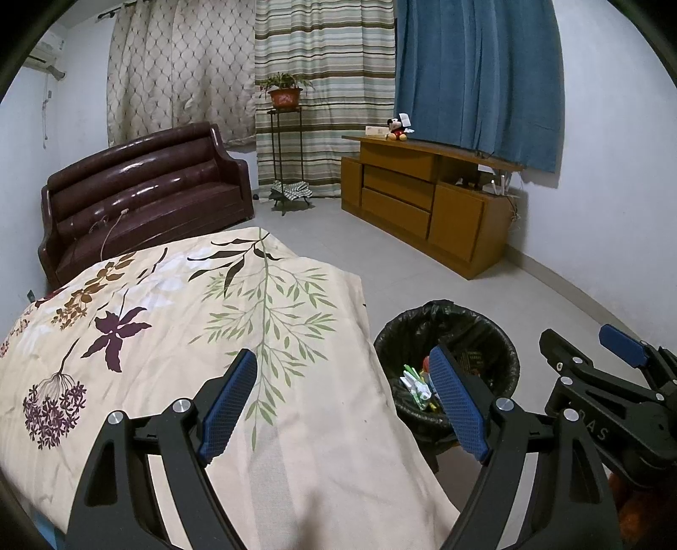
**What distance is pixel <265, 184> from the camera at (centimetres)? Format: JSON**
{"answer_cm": 244.2}

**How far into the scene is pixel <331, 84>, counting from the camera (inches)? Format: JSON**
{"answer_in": 74.0}

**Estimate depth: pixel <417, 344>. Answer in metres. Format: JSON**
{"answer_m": 0.469}

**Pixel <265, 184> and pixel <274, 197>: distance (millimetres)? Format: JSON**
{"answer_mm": 358}

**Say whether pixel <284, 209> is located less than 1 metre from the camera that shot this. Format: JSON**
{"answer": false}

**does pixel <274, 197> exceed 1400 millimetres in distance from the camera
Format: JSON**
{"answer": true}

